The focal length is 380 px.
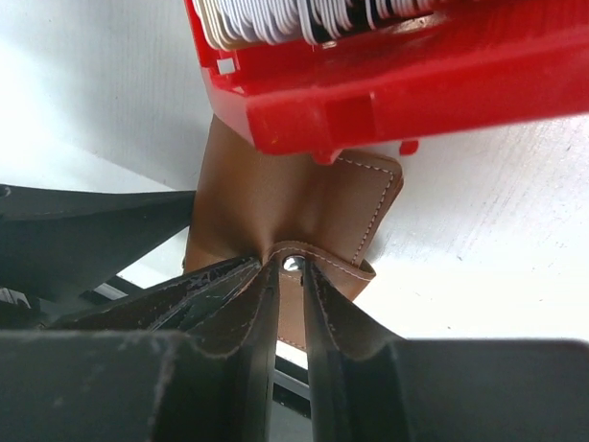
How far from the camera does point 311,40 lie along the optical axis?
0.075 meters

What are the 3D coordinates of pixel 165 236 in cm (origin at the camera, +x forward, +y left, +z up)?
(17.0, 5.9, -0.7)

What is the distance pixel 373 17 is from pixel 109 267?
14.3 centimetres

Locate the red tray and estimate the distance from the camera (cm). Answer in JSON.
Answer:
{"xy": [389, 83], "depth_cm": 5.3}

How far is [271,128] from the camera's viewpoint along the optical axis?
0.063 metres

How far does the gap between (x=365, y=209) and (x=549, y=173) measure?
60 mm

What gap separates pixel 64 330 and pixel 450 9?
0.114 m

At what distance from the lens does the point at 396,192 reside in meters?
0.133

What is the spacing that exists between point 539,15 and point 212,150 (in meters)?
0.114

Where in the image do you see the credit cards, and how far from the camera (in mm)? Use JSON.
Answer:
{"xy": [266, 11], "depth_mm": 75}

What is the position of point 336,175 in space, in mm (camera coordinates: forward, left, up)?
(134, -15, 16)

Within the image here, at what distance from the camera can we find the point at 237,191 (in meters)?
0.148

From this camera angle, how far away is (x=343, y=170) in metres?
0.132

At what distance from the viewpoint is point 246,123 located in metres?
0.065

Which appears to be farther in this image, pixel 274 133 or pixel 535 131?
pixel 535 131

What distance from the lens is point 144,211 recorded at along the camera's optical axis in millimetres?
149

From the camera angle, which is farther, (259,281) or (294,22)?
(259,281)

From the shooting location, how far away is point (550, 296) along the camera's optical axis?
140 millimetres

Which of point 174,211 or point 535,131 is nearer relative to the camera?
point 535,131
